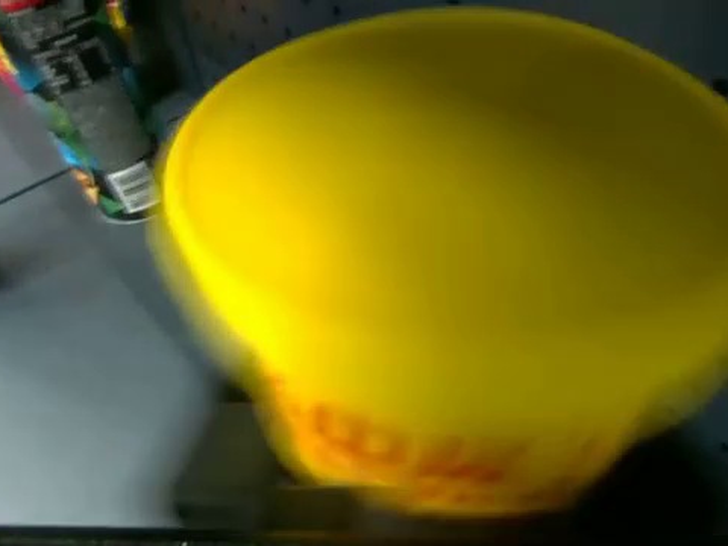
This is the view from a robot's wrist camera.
How far does point x=72, y=501 sit from point x=179, y=99, in millimeters?
348

I'm wondering how far point x=143, y=131 is from point x=108, y=40. (in millimeters)
56

Roughly how far is point x=137, y=372 from point x=173, y=41 in the actual scene, in millimeters?
301

Need depth of point x=179, y=99 from the camera. (in millimeters)
461

What's the range from the camera to point x=137, y=372, in millimeters?
283

Depth estimate for point x=72, y=501, please. (in millimeters)
240

